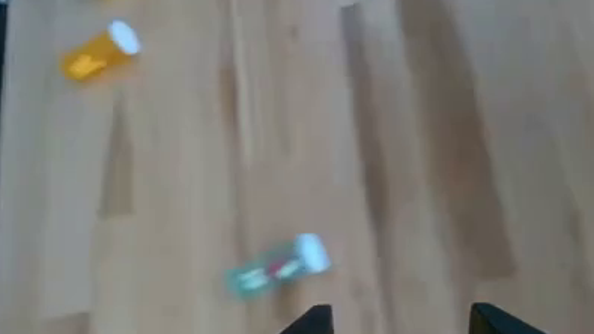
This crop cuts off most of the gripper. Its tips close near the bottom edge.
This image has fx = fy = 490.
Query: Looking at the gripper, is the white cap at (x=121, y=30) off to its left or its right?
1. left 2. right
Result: 1
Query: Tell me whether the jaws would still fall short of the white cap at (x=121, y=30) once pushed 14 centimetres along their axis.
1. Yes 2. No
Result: 1
